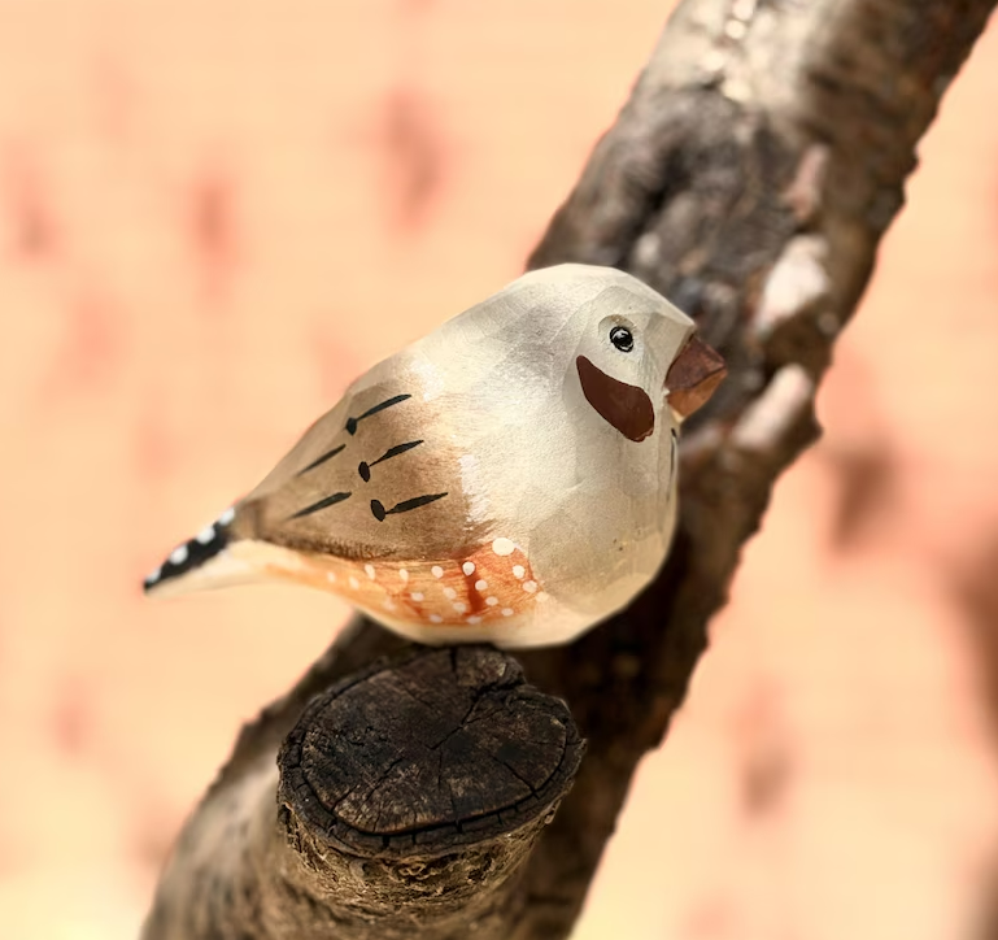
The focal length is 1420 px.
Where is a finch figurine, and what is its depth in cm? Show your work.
Position in the image: (484, 471)
Edge pixels: (149, 592), (718, 358)
Apparent size = √((718 − 149)² + (592 − 358)²) = 615 px
Real size ≈ 10.2 cm
Depth = focal length × real size / apparent size = 1420 × 10.2 / 615 = 23.6 cm
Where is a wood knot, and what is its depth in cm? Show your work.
Position in the image: (428, 756)
Edge pixels: (280, 782), (576, 730)
Apparent size = √((576 − 280)² + (782 − 730)²) = 301 px
Real size ≈ 4.5 cm
Depth = focal length × real size / apparent size = 1420 × 4.5 / 301 = 21.2 cm
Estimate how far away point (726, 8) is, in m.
0.307
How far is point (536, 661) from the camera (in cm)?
29.4
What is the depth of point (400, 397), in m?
0.233
